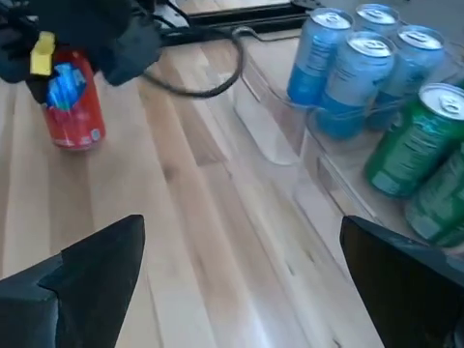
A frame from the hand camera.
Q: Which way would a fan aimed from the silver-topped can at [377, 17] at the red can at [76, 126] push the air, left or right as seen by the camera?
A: left
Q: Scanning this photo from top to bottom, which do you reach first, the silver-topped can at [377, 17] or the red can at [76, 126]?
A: the silver-topped can
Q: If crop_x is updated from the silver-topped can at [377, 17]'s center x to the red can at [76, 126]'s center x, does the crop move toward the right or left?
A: left
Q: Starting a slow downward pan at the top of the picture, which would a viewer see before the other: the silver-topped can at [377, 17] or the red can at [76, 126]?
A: the silver-topped can
